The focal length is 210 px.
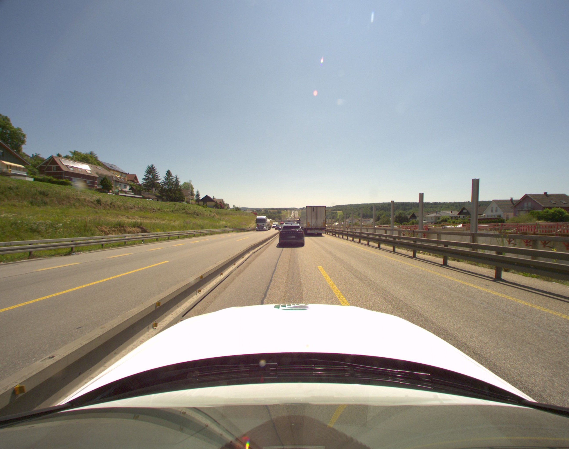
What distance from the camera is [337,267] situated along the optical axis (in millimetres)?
7463

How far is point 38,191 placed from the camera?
34.2 m

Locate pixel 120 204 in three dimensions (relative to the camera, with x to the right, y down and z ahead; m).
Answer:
(-41.42, -4.46, 52.49)

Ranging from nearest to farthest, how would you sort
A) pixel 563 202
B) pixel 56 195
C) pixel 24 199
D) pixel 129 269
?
pixel 129 269 → pixel 24 199 → pixel 56 195 → pixel 563 202

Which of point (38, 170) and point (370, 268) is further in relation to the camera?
point (38, 170)

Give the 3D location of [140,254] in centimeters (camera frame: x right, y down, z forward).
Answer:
(-836, 173, 1200)

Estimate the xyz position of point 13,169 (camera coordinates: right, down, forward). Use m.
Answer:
(-63.15, -12.24, 48.89)

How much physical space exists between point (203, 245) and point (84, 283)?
35.5 feet

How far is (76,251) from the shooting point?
1279 cm

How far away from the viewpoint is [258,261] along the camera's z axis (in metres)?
8.96

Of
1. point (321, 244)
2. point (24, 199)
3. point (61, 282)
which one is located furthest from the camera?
point (24, 199)

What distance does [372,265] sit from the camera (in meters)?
7.79

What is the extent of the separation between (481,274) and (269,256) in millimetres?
7788

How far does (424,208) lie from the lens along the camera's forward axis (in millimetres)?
16993

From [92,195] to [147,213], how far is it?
43.2ft

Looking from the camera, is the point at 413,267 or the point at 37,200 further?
the point at 37,200

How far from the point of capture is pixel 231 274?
6.71m

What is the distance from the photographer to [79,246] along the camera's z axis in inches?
507

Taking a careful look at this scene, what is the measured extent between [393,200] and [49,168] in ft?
284

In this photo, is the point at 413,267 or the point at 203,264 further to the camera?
the point at 203,264

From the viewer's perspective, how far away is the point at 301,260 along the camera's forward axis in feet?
29.4

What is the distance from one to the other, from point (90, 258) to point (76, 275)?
478 centimetres

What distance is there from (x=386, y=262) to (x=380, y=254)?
2136 millimetres
